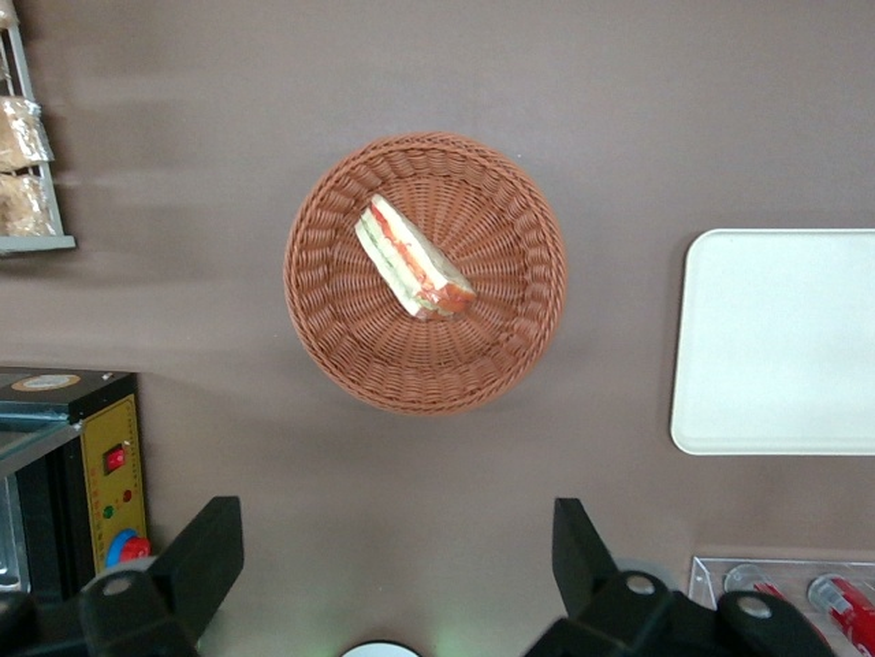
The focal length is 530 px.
[INFO] the sandwich forward distance from tips along the gripper's axis: 0.345 meters.
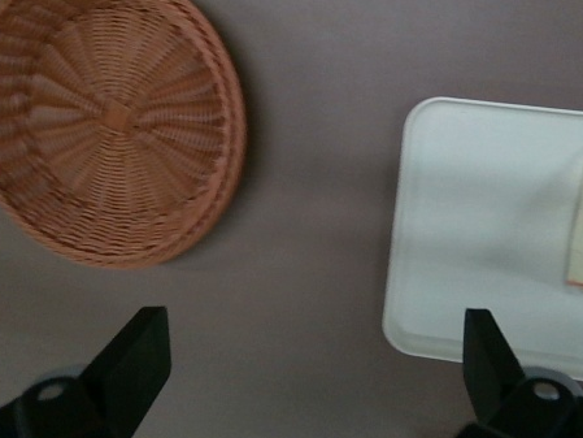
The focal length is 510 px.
[INFO] the cream tray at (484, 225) forward distance from tips along the gripper's axis: 0.320 meters.
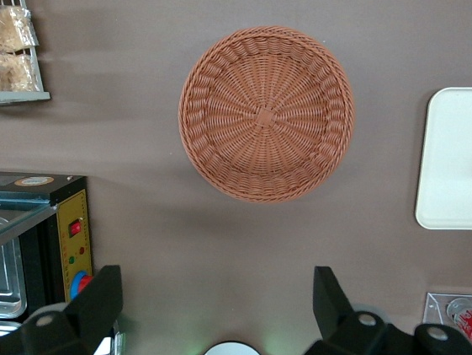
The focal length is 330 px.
[INFO] the basket at (265, 115) forward distance from tips along the gripper's axis: 0.439 meters.
